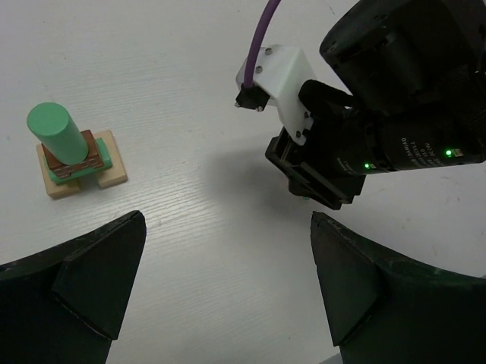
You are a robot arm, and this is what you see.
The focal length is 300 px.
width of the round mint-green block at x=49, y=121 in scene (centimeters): 3
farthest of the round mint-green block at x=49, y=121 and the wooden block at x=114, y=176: wooden block
